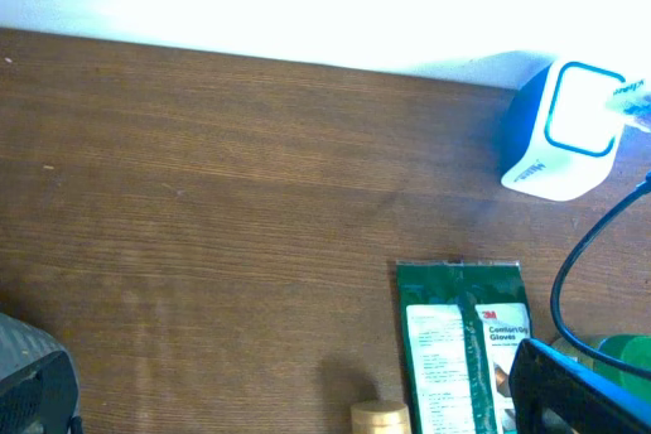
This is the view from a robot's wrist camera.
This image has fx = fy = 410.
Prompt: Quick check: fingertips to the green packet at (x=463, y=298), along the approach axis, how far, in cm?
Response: Roughly 26.2 centimeters.

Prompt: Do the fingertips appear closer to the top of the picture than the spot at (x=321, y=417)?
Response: Yes.

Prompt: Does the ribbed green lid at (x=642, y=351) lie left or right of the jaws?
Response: Hmm, right.

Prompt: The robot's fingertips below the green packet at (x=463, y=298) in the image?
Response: Yes.

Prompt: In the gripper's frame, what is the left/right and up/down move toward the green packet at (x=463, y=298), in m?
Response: Go 0.178 meters right and 0.168 meters down.

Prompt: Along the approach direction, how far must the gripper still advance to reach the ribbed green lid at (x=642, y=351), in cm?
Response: Around 18.3 centimeters forward.

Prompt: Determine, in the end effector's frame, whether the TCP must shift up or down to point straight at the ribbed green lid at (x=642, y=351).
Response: Move down.

